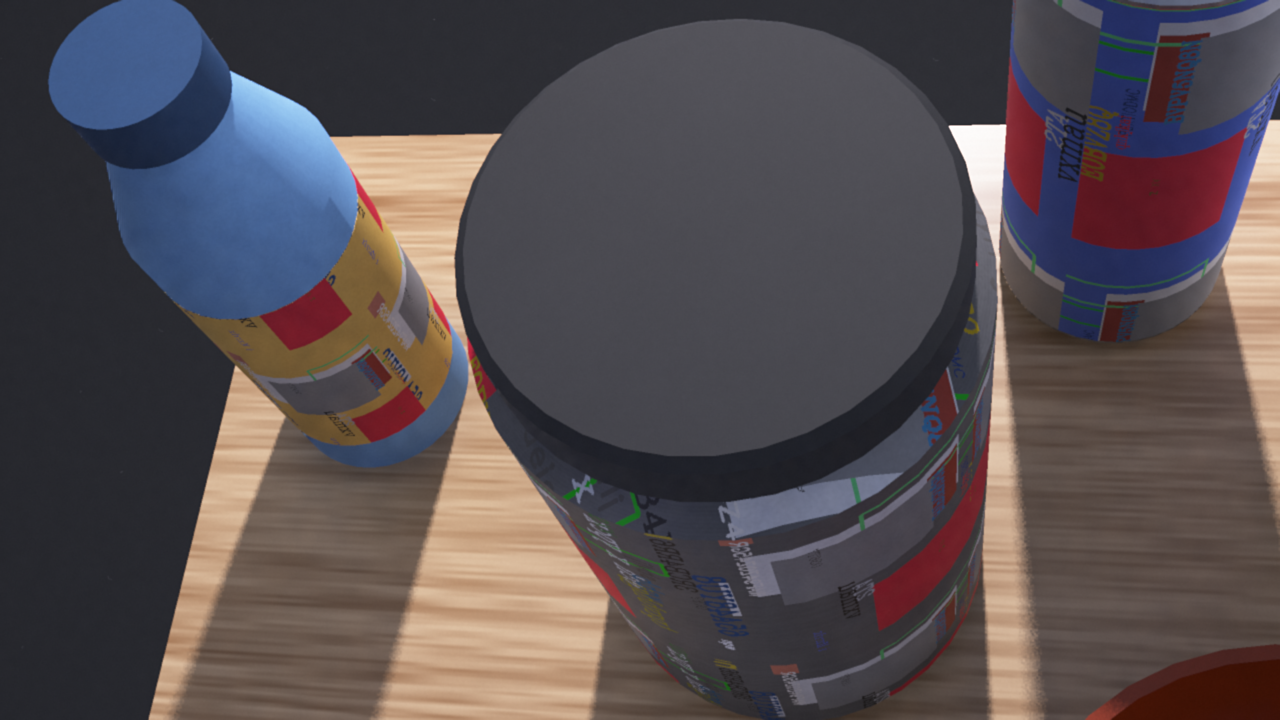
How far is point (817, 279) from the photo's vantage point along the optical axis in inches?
8.52

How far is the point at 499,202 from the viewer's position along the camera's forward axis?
0.764ft

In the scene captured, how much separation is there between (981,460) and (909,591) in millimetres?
28

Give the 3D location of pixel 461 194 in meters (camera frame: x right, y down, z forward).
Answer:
(-0.050, -0.047, 0.418)

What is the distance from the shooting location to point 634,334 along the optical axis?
21.8 cm

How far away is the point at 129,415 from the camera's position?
1324 millimetres

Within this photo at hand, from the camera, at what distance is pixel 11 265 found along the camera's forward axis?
1.425 metres

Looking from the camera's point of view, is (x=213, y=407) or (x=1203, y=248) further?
(x=213, y=407)

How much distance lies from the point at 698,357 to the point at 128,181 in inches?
5.21

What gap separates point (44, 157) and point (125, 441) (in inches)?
13.68

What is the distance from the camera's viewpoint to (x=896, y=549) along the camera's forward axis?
0.816ft

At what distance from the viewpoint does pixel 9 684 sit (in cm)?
123.0

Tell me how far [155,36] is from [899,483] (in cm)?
15.8

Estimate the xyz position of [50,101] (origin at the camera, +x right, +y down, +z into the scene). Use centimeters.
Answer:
(-59.9, -26.3, 150.9)

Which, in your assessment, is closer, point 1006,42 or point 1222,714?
point 1222,714

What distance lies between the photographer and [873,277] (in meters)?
0.215

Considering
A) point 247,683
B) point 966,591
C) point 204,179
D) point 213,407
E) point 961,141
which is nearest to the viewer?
point 204,179
